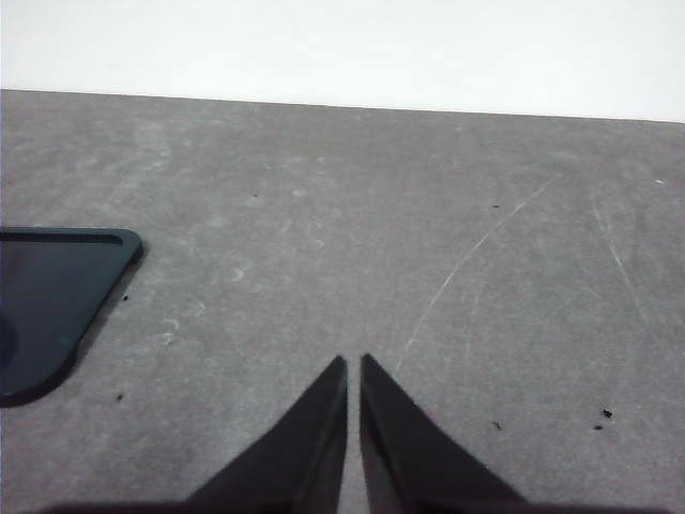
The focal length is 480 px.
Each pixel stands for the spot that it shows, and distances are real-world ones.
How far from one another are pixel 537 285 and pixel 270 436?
0.312 metres

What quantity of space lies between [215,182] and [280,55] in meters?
0.279

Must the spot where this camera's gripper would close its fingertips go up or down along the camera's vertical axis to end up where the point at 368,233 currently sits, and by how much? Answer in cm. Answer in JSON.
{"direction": "up", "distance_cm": 4.8}

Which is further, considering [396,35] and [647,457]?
[396,35]

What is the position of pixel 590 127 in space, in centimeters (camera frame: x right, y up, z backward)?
(32.9, 17.6, -66.8)

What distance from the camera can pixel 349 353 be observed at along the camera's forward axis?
28.9 cm

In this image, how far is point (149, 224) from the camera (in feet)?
1.309

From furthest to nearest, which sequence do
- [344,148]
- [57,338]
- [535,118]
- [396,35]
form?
[535,118], [396,35], [344,148], [57,338]

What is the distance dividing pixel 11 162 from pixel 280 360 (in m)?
0.393

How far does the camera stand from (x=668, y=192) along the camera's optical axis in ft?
1.651

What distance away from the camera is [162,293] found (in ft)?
1.071

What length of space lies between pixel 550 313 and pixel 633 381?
6.6cm

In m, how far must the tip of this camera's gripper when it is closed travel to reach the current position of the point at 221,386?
0.163

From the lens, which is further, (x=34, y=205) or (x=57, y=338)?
(x=34, y=205)

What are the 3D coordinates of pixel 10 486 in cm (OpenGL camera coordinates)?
(-15.0, -10.2, -21.1)

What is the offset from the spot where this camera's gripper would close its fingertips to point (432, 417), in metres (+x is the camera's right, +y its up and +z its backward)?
(0.042, -0.055, -0.130)

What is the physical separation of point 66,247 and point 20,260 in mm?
30

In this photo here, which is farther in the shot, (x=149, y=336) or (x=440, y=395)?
(x=149, y=336)

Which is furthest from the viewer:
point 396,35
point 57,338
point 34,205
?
point 396,35

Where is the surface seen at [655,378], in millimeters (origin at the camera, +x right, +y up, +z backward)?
(178, -72, -283)

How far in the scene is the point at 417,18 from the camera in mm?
633

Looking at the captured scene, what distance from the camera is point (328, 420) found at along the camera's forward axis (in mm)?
88

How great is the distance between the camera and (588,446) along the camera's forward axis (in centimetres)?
24.3

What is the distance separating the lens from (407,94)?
68.5 cm

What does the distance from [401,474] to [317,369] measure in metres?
0.209

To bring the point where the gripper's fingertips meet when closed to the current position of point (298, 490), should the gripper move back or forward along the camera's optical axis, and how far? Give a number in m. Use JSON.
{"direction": "back", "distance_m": 0.055}

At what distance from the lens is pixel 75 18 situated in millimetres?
641
